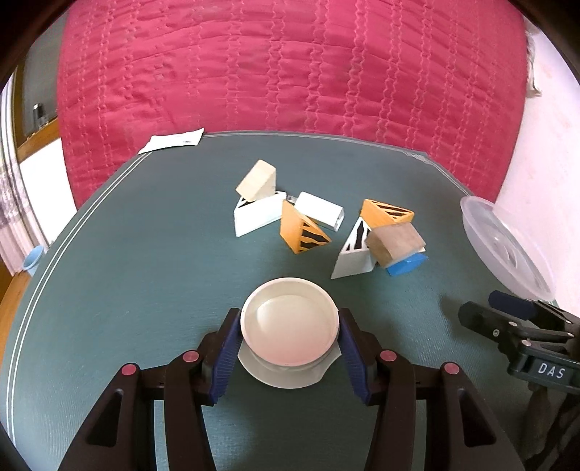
farther one between the green desk at pixel (145, 290) and the blue block at pixel (408, 265) - the blue block
farthest of the grey-brown block at pixel (395, 244) and the point at (158, 242) - the point at (158, 242)
direct distance the point at (251, 332)–the blue block at pixel (408, 265) - 149 millimeters
the point at (375, 408) distance to camera - 107 millimeters
range to the point at (251, 332) - 104 millimeters
the point at (245, 432) depth - 94 millimeters
